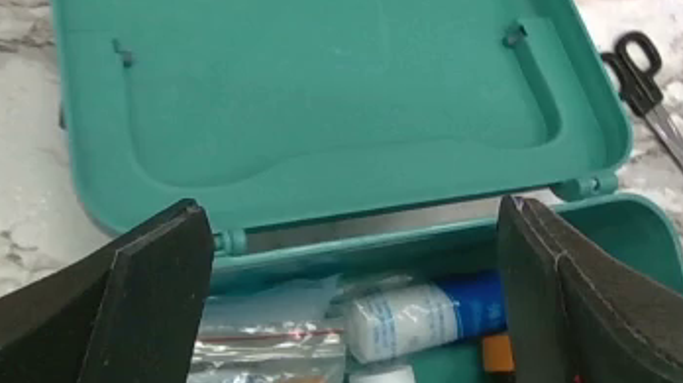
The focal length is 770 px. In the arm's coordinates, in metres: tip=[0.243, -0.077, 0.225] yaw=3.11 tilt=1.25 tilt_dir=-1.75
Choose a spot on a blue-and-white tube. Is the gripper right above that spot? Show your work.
Blue-and-white tube: pixel (432, 315)
Where the gripper would land: (241, 278)
Error right in the image ≈ 0.108 m
Error up in the image ≈ 0.001 m
Image right, in the arm's axes = (cos(yaw), sin(yaw)) = (cos(3.11), sin(3.11)) = (-1.000, 0.032)
Image up, in the arm's axes = (-sin(yaw), cos(yaw)) = (-0.032, -1.000)
Move = error right × image right + error up × image up = 0.108 × (-1.000, 0.032) + 0.001 × (-0.032, -1.000) = (-0.108, 0.002) m
Goal = tip + move = (0.243, -0.077) + (-0.108, 0.002) = (0.135, -0.075) m
Distance to move = √((-0.108)² + 0.002²) = 0.108 m
Lined up (within 0.02 m)? 0.108 ≥ 0.02, so no
